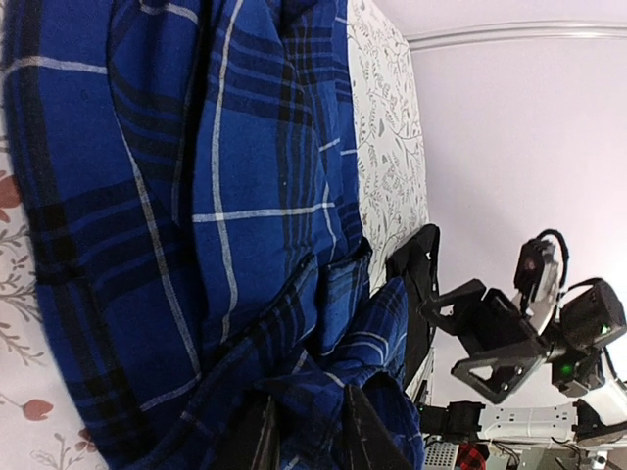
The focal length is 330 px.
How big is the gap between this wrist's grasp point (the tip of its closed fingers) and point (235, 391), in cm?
4.7

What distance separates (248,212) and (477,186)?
63.3 cm

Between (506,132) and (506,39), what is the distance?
0.203 m

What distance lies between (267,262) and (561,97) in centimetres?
70.3

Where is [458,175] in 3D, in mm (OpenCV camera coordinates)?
(315, -116, 655)

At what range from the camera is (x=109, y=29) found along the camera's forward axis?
0.092 m

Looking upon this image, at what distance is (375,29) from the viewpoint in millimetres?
402

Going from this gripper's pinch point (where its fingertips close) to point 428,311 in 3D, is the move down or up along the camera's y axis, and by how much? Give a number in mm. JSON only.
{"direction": "down", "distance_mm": 30}

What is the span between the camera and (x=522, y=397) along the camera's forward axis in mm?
666

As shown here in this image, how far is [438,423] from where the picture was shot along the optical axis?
0.568m

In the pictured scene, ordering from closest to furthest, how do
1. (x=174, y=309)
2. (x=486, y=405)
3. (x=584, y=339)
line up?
(x=174, y=309)
(x=584, y=339)
(x=486, y=405)

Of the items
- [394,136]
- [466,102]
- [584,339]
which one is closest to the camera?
[584,339]

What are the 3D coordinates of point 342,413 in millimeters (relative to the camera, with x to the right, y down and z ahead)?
(9, 52, 84)

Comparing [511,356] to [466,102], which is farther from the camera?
[466,102]

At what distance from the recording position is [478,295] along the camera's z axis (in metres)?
0.313

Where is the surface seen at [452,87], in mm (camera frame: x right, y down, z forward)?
(300, -303, 620)

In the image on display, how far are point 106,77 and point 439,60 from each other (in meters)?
0.701

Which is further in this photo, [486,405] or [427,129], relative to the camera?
[427,129]

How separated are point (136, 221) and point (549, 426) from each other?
2.235ft

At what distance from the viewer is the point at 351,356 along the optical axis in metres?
0.205

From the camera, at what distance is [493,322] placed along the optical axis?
0.288 meters

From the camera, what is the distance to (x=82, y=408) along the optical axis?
0.288ft

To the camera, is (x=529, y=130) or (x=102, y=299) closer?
(x=102, y=299)

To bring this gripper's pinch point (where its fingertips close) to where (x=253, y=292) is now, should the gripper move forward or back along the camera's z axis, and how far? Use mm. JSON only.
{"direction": "forward", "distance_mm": 44}

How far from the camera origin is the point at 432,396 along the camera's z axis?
2.700ft

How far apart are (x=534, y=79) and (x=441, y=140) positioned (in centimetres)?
24.9

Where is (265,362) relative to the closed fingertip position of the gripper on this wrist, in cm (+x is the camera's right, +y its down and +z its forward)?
(-2.1, 0.9, 5.1)
